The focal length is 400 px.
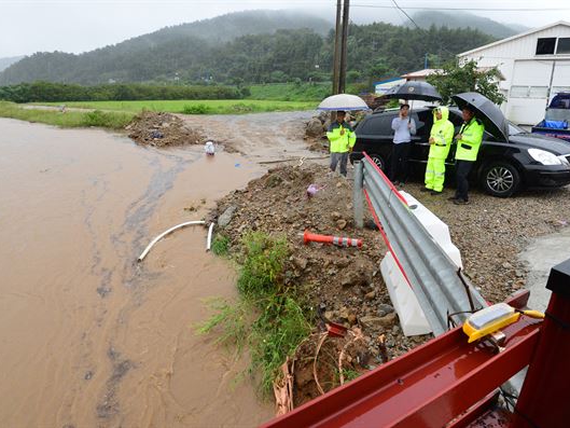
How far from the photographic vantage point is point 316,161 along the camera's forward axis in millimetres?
13629

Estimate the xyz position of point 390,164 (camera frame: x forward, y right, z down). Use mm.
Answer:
(8538, 2201, -1036)

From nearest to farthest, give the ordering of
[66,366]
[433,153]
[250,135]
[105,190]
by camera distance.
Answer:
[66,366] < [433,153] < [105,190] < [250,135]

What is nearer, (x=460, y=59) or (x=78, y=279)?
(x=78, y=279)

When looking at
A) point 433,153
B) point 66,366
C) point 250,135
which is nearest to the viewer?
point 66,366

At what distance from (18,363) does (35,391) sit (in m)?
0.57

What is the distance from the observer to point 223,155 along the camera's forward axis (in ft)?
51.1

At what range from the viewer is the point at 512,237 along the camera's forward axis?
558 centimetres

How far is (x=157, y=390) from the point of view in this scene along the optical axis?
13.0ft

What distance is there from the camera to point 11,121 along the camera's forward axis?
28.6m

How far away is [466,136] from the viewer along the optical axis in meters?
6.79

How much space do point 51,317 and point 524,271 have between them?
5751 millimetres

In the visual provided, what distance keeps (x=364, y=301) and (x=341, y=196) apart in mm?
2515

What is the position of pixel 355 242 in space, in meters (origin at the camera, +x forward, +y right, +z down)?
(5.19, 0.89, 0.36)

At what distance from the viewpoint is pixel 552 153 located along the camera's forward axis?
700 centimetres

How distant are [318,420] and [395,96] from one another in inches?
324

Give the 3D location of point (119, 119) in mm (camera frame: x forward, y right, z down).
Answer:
(23093, -9638, -5504)

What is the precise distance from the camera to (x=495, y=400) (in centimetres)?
148

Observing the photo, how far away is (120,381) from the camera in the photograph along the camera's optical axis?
410cm

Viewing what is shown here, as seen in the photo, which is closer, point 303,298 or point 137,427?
point 137,427

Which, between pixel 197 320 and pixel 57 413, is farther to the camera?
pixel 197 320

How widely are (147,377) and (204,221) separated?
414cm

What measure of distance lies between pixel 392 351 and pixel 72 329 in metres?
3.82
